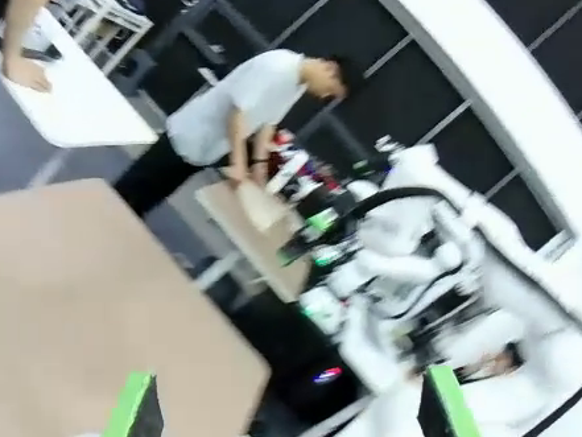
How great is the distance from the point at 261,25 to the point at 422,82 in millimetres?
1816

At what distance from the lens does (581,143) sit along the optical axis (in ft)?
14.186

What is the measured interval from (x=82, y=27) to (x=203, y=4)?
5.951ft

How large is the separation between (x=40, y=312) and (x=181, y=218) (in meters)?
3.047

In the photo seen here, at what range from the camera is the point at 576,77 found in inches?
167.29

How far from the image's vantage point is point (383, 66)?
4.714 m

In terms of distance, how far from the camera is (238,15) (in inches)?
193.52

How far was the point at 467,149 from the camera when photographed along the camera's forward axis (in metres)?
4.712

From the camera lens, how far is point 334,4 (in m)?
4.713

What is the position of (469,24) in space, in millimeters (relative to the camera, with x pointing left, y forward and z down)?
(-1785, 4332, -1978)

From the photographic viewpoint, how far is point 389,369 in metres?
2.211

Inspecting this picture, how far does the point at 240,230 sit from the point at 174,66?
12.422 ft

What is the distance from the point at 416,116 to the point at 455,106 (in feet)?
1.439

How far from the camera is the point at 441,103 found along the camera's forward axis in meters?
4.692

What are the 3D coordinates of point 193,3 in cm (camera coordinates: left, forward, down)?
(109.6, 495.6, -243.8)

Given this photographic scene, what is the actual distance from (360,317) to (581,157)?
3534 millimetres

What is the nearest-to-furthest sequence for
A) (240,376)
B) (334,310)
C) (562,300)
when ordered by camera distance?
(562,300) → (240,376) → (334,310)

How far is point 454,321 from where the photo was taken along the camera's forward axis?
4.656 m

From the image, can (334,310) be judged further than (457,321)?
No

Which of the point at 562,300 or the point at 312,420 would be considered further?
the point at 312,420

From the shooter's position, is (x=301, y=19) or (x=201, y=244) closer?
(x=201, y=244)

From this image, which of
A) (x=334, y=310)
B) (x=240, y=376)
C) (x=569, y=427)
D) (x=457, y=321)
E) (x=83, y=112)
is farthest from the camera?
(x=457, y=321)

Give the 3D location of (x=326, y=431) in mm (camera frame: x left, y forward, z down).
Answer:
(-161, 2003, 955)
